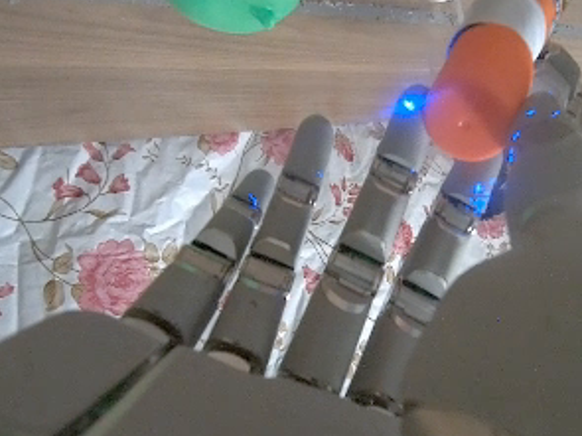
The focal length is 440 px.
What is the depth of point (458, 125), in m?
0.12
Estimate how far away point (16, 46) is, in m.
0.29
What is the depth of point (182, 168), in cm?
53.5
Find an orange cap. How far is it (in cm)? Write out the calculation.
Pixel: (482, 83)
Edges: (439, 75), (517, 108)
Size in the image = sqrt((517 - 439)^2 + (108 - 75)^2) = 85 px
Actual size: about 2.3 cm
Distance = focal length * actual size / size in the image = 440 * 2.3 / 85 = 11.9 cm
